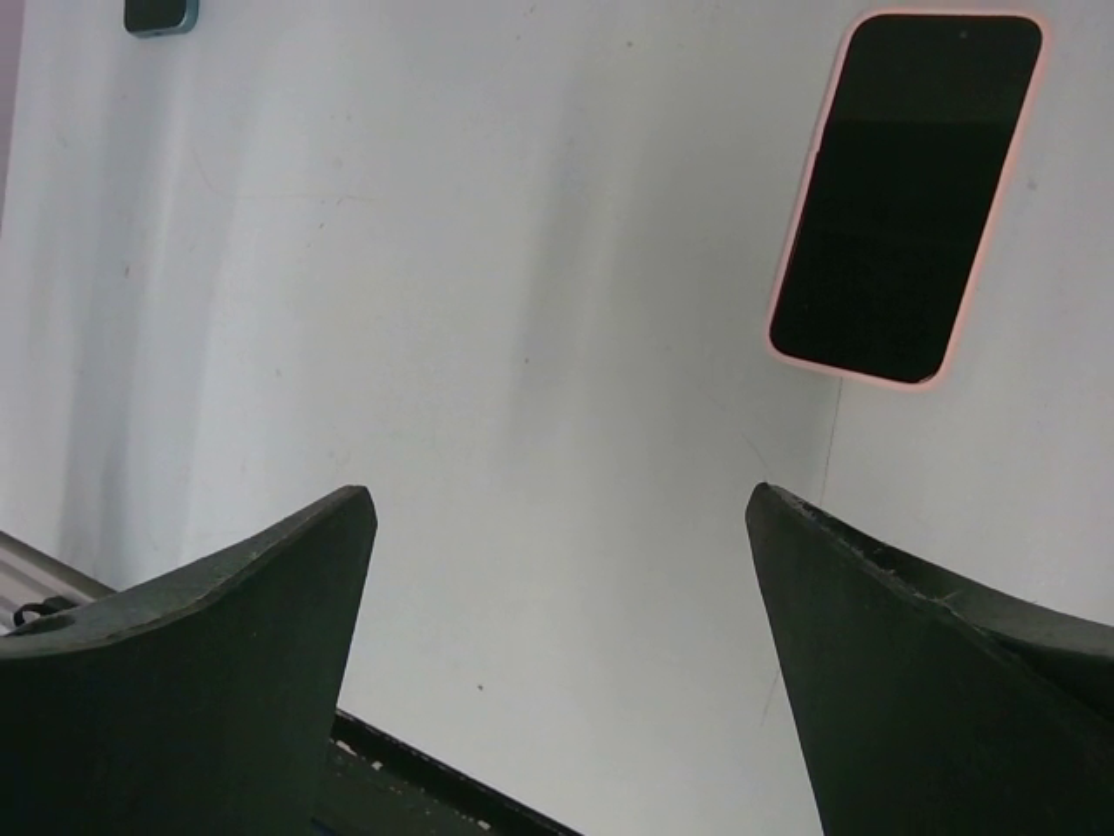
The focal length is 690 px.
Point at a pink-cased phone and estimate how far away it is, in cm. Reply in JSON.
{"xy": [822, 126], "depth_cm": 30.2}
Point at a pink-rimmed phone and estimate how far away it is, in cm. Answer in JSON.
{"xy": [930, 91], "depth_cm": 28.2}
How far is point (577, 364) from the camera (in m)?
0.357
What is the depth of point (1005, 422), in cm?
27.5
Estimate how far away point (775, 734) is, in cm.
31.4
